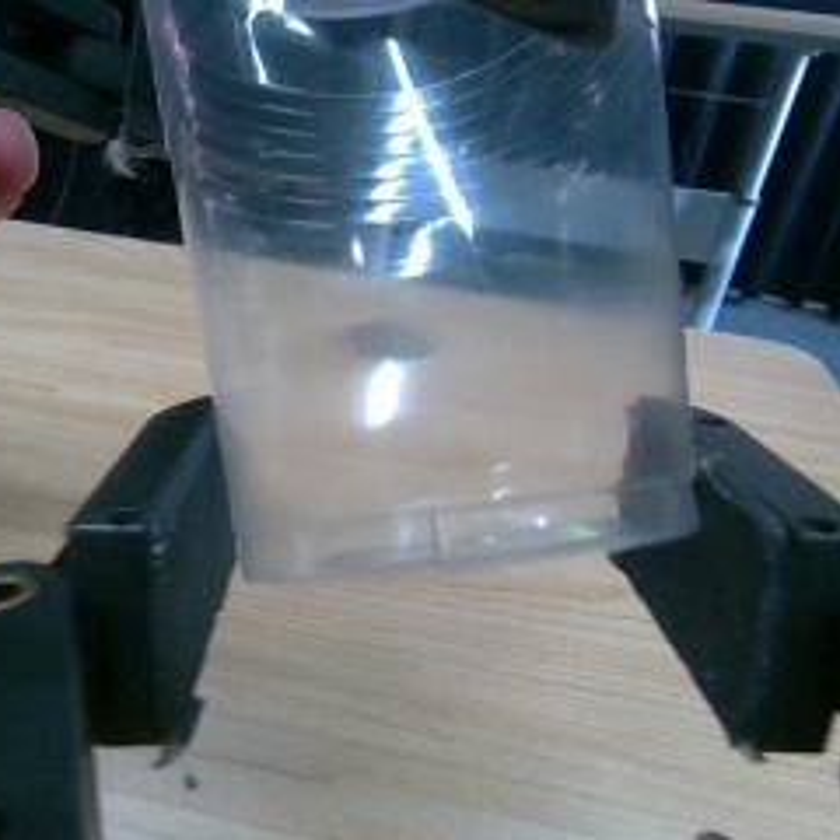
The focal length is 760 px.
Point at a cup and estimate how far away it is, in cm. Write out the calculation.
Location: (414, 148)
Edges: (198, 292), (672, 254)
Span in pixels = √((672 - 198)² + (292 - 254)²) = 476 px
Physical span ≈ 5.1 cm
Depth = focal length · physical span / span in pixels = 760 · 5.1 / 476 = 8.1 cm
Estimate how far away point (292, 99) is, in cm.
7.4
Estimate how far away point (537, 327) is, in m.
0.077
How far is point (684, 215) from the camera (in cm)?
158.1
